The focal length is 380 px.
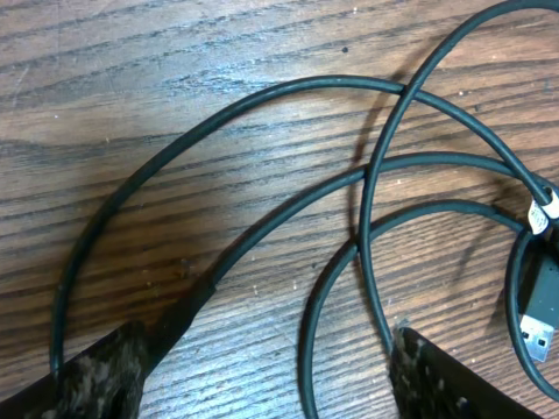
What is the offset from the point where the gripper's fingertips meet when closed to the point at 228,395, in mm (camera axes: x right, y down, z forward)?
(-14, 25, 24)

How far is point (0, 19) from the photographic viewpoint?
94 millimetres

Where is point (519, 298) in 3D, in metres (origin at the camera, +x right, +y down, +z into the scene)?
(0.088, 0.033, 0.138)

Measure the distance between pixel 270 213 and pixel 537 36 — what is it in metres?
0.116

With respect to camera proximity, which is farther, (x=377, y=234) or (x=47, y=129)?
(x=377, y=234)

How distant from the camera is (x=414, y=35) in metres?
0.123

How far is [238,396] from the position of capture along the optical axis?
0.120m

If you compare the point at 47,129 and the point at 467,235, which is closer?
the point at 47,129

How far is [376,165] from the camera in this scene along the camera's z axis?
0.111 m

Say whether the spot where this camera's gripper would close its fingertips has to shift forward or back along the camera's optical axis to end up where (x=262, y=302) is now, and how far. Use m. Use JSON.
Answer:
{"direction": "forward", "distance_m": 0.024}

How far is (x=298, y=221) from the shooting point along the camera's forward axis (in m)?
0.119

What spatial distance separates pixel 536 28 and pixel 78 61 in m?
0.152

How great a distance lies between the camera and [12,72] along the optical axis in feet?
0.313

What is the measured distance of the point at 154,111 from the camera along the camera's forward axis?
105mm

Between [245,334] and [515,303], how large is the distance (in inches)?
3.68

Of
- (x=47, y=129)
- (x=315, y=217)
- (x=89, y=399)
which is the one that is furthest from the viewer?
(x=315, y=217)

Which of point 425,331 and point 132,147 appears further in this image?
point 425,331

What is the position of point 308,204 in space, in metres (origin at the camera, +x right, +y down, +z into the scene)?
(0.008, -0.002, 0.113)

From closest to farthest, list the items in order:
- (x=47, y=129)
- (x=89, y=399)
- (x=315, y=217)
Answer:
(x=89, y=399)
(x=47, y=129)
(x=315, y=217)

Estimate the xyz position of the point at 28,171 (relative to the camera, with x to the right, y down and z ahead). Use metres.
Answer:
(-0.067, -0.010, 0.099)

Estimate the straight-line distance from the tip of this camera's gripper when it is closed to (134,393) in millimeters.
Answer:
34

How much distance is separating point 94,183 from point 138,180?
0.038ft

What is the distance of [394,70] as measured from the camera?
12.3 cm

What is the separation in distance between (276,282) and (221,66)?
0.219 ft

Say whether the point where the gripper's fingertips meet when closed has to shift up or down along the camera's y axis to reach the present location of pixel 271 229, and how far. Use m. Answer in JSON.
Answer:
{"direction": "up", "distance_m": 0.028}

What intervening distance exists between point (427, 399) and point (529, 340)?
83 millimetres

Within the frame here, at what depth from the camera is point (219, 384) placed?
118 millimetres
